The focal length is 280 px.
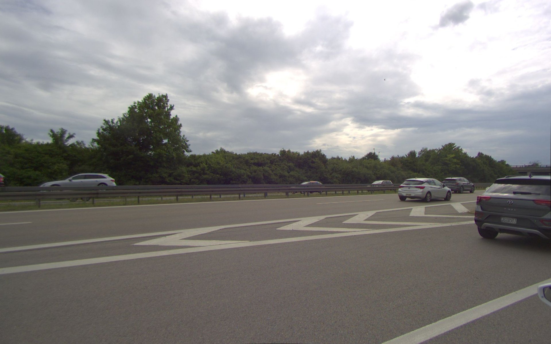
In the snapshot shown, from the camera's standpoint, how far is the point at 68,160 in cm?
2973

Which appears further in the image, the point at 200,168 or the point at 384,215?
the point at 200,168

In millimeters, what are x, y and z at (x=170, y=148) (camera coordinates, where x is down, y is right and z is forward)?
(-3000, -13018, 34347)

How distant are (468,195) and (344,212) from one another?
5.03m

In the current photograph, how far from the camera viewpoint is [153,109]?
36299mm

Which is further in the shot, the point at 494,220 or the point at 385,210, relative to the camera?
the point at 385,210

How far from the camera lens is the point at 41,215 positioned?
9.51m

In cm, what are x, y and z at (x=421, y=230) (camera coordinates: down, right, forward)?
(147, 389, 763)

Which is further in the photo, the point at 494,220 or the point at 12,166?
the point at 12,166

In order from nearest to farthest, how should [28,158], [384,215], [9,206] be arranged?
[384,215] < [9,206] < [28,158]

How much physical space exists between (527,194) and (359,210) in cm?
622

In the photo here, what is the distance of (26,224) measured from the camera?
304 inches

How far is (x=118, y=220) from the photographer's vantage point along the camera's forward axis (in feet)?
28.1

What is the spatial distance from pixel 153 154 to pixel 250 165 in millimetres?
13650

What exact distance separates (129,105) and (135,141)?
554 centimetres

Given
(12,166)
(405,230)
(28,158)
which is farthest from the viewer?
(28,158)

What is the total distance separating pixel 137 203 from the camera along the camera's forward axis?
13.7 meters

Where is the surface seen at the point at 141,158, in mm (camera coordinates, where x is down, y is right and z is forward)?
(-1840, -16959, 35130)

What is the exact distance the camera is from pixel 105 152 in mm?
31389

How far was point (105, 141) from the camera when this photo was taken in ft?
102

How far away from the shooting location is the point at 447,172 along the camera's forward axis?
77753 millimetres

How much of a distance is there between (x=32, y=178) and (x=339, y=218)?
17900mm

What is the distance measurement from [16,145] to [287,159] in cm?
3501
